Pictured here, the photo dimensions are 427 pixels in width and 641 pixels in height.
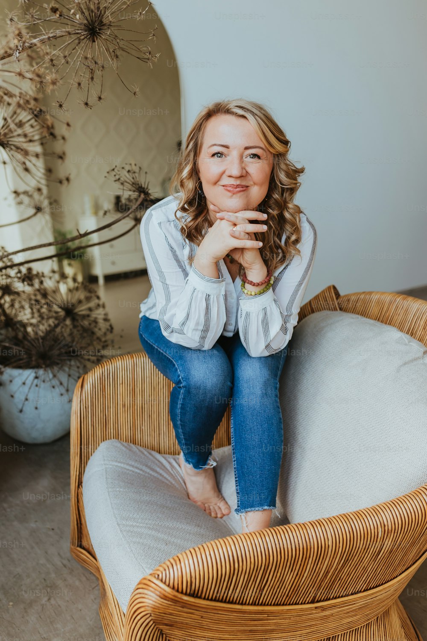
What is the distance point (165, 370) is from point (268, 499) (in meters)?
0.40

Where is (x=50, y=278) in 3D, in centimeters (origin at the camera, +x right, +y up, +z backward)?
(-66, 17, -213)

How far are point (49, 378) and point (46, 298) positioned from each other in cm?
33

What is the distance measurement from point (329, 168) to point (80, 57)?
1.57 m

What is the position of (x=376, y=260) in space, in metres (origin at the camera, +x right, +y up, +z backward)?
(1.04, 0.38, -3.35)

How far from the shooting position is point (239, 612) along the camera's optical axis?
83 centimetres

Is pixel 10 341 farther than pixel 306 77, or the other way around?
pixel 306 77

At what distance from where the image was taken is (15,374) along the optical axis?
1.99 meters

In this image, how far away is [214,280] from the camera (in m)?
1.19

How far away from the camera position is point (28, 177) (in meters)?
2.00

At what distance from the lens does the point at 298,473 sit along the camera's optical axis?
4.08 ft

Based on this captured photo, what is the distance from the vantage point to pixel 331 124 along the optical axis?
276cm

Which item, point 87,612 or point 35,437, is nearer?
point 87,612

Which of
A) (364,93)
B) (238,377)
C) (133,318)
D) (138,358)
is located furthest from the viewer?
(364,93)

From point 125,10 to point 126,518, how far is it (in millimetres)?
1686

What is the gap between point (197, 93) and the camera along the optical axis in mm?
2211

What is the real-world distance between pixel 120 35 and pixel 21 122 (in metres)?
0.46

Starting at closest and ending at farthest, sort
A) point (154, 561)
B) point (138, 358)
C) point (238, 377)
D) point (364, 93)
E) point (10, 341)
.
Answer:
1. point (154, 561)
2. point (238, 377)
3. point (138, 358)
4. point (10, 341)
5. point (364, 93)

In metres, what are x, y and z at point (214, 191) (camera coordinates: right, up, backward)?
(0.00, 0.29, -1.20)

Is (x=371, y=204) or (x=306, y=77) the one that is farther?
(x=371, y=204)

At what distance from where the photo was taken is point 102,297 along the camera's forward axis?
2.30 m

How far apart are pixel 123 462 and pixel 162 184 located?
125 centimetres

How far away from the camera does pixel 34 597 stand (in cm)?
141
